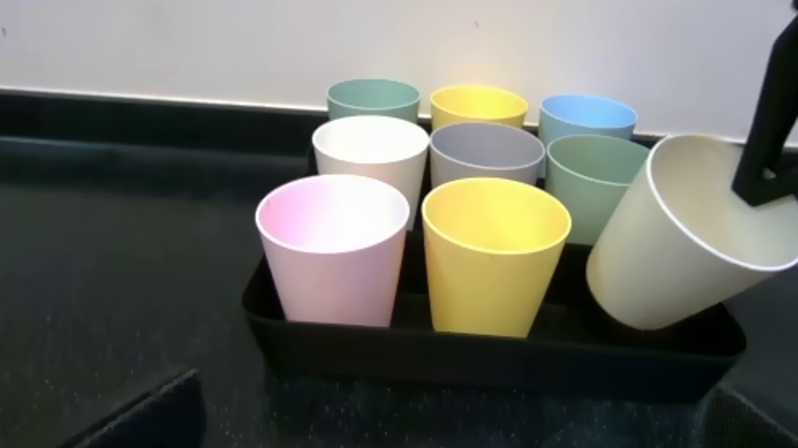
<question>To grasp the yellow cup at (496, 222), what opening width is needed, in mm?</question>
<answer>65 millimetres.</answer>
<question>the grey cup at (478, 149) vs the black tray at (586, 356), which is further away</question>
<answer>The grey cup.</answer>
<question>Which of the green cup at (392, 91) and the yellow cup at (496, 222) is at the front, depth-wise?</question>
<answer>The yellow cup.</answer>
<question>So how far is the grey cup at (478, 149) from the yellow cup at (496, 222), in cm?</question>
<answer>9.1 centimetres.</answer>
